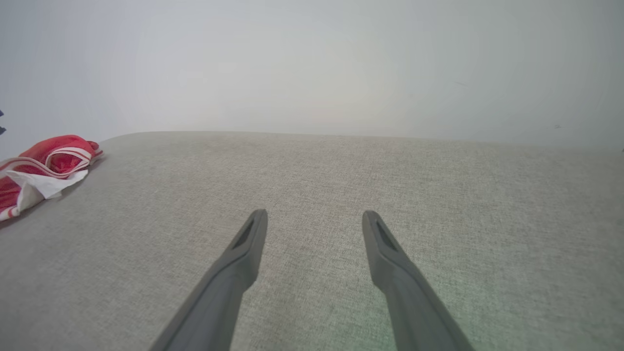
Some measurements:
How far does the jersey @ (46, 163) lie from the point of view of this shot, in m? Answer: 0.289 m from the camera.
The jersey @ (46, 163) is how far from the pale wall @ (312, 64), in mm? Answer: About 401 mm apart.
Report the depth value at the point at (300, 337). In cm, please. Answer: Maybe 12.7 cm.
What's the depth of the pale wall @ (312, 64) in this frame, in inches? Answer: 16.3 in from the camera.
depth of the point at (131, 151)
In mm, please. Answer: Looks like 382 mm.
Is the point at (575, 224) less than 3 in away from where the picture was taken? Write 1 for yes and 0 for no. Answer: 0
